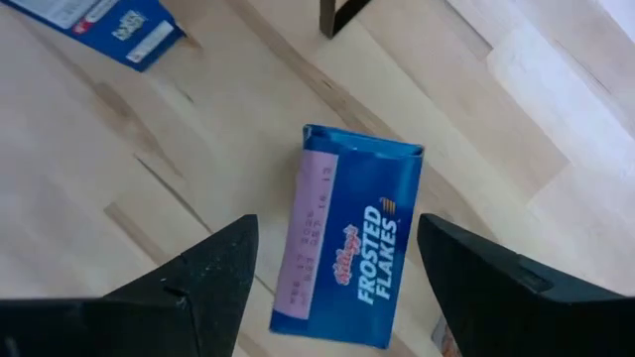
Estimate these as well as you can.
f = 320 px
Question: What's the offset between my fingertips and the blue cereal box at (126, 28), per axis of my own frame? Answer in a sentence.
Answer: The three-part move needed to put the fingertips on the blue cereal box at (126, 28) is 11.3 centimeters to the left, 6.9 centimeters up and 9.4 centimeters forward.

